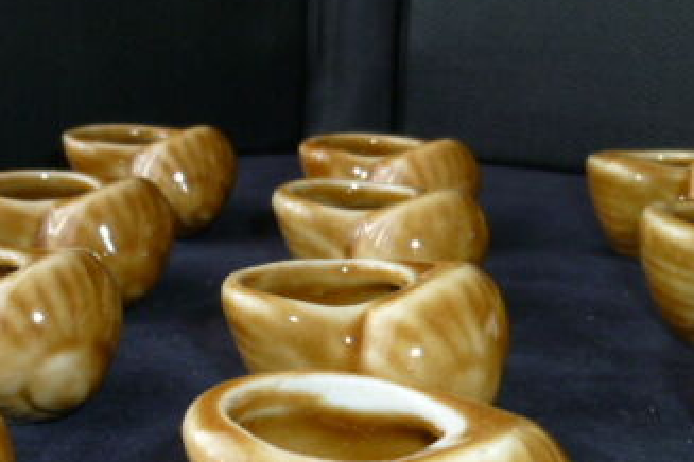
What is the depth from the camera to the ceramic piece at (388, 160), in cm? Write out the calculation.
Edges: (297, 149), (480, 169)
Real size across the view ~ 6.2 cm
Apparent size = sqrt((480 - 297)**2 + (169 - 149)**2) = 184 px
Focal length ~ 980 px
Distance from the camera = focal length * real size / apparent size = 980 * 6.2 / 184 = 33.0 cm
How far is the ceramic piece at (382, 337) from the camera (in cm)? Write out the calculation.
Edges: (220, 300), (510, 337)
Real size across the view ~ 6.2 cm
Apparent size = sqrt((510 - 220)**2 + (337 - 300)**2) = 292 px
Distance from the camera = focal length * real size / apparent size = 980 * 6.2 / 292 = 20.8 cm
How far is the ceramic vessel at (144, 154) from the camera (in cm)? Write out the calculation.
Edges: (65, 161), (237, 165)
Real size across the view ~ 6.1 cm
Apparent size = sqrt((237 - 65)**2 + (165 - 161)**2) = 172 px
Distance from the camera = focal length * real size / apparent size = 980 * 6.1 / 172 = 34.8 cm
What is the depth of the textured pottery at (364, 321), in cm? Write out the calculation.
Edges: (219, 298), (511, 337)
Real size across the view ~ 6.2 cm
Apparent size = sqrt((511 - 219)**2 + (337 - 298)**2) = 295 px
Distance from the camera = focal length * real size / apparent size = 980 * 6.2 / 295 = 20.6 cm
